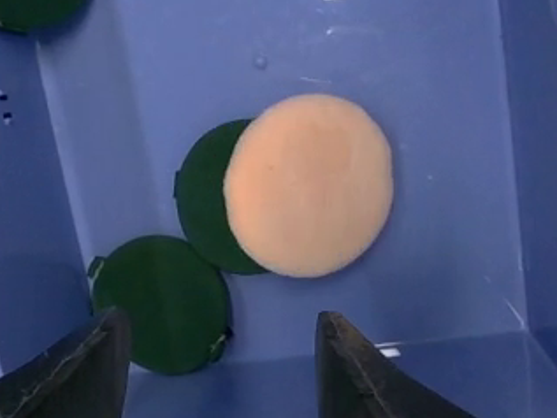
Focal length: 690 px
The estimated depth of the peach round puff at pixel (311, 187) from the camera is 22.2 cm.
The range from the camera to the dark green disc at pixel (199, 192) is 24.0 cm.
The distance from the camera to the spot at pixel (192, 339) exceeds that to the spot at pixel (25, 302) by 4.0 cm.
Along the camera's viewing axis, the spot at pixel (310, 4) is 23.2 cm out.
